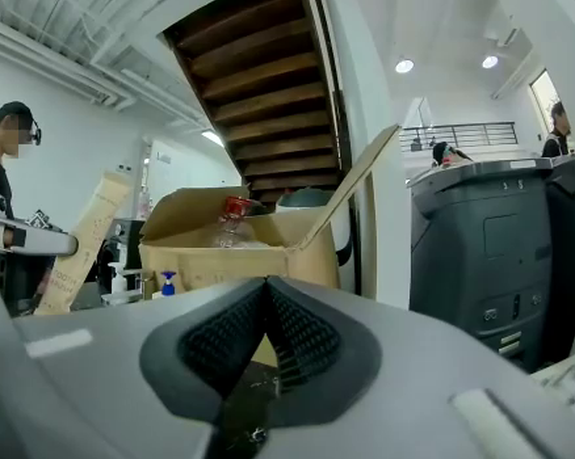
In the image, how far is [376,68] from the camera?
0.50m

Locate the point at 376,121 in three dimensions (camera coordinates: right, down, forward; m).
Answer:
(0.280, -0.317, 0.524)

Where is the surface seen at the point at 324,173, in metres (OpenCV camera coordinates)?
(0.461, -0.661, 2.319)

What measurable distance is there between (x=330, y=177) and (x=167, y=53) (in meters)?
2.18

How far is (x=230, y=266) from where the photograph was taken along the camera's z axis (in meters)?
0.40

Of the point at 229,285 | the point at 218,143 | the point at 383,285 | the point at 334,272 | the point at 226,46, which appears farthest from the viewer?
the point at 218,143

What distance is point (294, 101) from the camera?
4.995 ft

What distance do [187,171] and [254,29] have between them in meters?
2.49

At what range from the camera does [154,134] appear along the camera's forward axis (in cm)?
231.7

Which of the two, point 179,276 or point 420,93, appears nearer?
point 179,276

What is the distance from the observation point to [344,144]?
2.06 m

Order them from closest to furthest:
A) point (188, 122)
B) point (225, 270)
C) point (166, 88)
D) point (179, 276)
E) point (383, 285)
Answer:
point (225, 270) → point (179, 276) → point (383, 285) → point (166, 88) → point (188, 122)

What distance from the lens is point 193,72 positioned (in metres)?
1.34

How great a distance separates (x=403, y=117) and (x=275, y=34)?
5.38m

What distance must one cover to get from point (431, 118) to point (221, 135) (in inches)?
216.78

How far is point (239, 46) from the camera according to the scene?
45.08 inches

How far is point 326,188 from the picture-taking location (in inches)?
93.06

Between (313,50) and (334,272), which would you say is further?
(313,50)

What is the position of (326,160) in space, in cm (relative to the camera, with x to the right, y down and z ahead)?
(44.8, -76.0, 212.4)

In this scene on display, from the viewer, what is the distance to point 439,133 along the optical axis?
4.29 metres

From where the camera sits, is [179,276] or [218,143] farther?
[218,143]

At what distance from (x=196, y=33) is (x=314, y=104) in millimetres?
1236

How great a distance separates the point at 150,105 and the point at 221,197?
2747 mm
